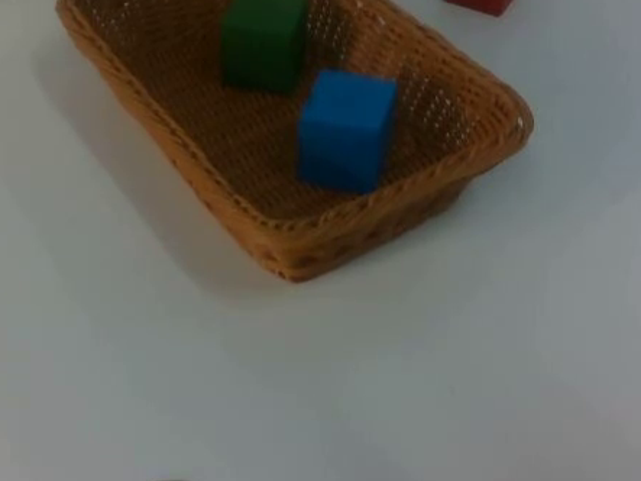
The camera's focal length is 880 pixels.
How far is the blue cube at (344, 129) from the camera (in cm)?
52.8
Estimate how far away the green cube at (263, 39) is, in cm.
63.2
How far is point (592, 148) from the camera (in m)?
0.594
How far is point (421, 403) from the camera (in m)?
0.466
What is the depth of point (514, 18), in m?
0.694
